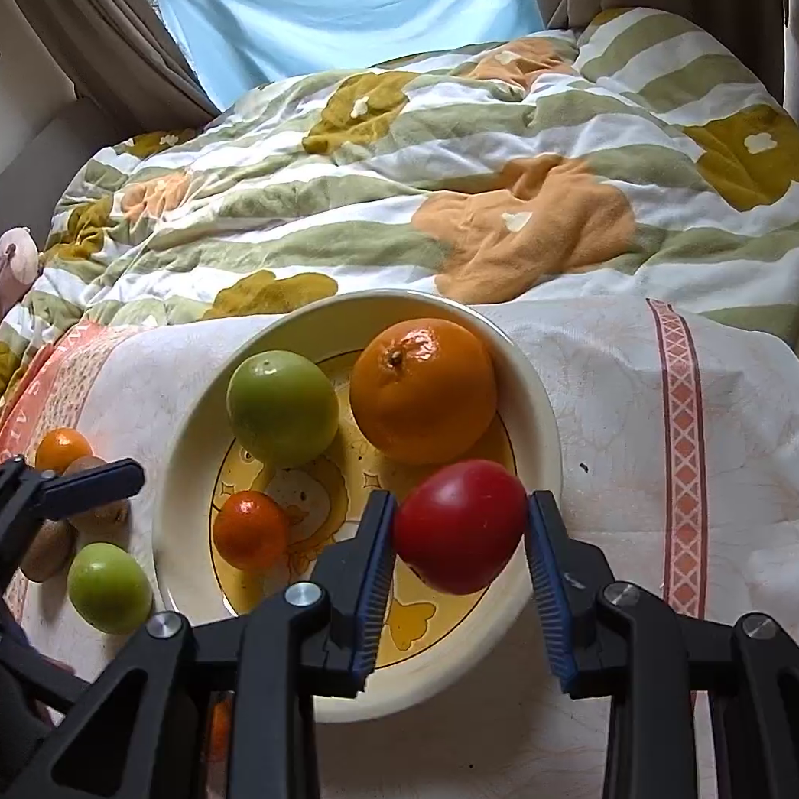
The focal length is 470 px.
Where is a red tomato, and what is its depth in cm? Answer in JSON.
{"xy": [459, 527], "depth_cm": 10.1}
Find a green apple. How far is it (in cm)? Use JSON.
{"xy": [280, 400], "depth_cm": 18.8}
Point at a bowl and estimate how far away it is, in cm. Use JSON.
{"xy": [433, 638], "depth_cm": 16.1}
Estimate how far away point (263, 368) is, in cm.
19.2
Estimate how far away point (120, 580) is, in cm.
18.4
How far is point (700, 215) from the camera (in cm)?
46.2
